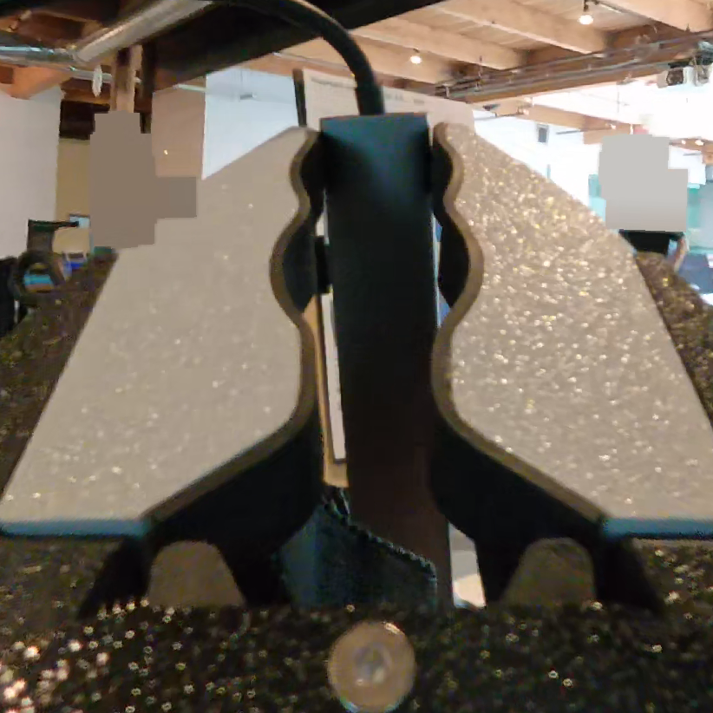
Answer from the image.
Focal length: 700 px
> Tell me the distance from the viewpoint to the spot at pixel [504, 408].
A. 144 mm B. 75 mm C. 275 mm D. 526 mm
B
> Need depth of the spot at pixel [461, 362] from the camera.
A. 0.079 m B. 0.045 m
A
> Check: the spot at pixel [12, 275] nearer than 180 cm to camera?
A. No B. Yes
A
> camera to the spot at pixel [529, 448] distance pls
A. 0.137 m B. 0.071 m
B
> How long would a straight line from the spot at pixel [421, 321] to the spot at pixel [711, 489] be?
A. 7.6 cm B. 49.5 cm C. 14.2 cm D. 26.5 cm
A
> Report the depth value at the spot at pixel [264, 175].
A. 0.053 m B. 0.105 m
B
